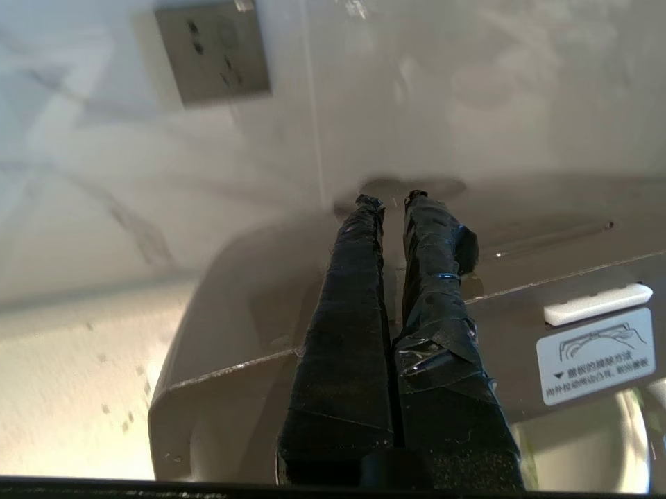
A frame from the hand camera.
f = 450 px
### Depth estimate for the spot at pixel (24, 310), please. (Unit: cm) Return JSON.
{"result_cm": 56.6}

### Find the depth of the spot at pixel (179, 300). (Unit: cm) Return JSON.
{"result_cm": 58.3}

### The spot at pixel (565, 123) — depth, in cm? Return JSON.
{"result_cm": 53.9}

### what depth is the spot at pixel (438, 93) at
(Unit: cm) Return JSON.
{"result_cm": 48.4}

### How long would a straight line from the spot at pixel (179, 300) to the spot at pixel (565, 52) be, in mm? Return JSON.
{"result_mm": 528}

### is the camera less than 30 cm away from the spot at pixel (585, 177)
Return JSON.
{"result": false}

